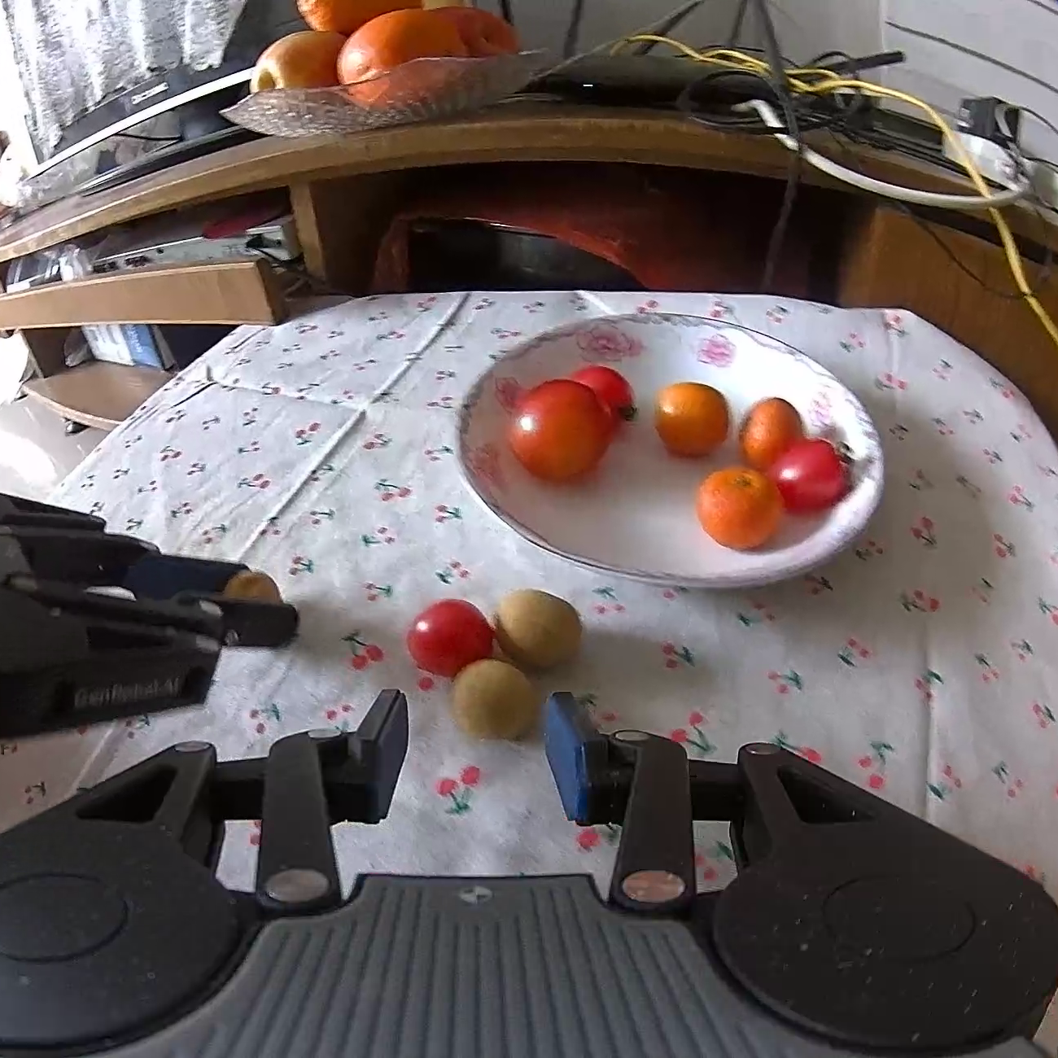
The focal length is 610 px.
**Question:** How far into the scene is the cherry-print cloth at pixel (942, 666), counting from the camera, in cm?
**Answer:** Approximately 17.5 cm.

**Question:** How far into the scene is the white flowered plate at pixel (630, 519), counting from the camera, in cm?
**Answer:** I'd estimate 24.1 cm.

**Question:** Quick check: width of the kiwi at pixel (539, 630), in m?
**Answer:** Close to 0.028 m.

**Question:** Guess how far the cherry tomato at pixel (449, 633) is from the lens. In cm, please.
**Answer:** Roughly 19.9 cm.

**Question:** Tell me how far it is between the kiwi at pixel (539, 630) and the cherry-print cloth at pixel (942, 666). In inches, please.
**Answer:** Best guess: 6.1 in.

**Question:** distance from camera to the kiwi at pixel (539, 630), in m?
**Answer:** Looks like 0.195 m.

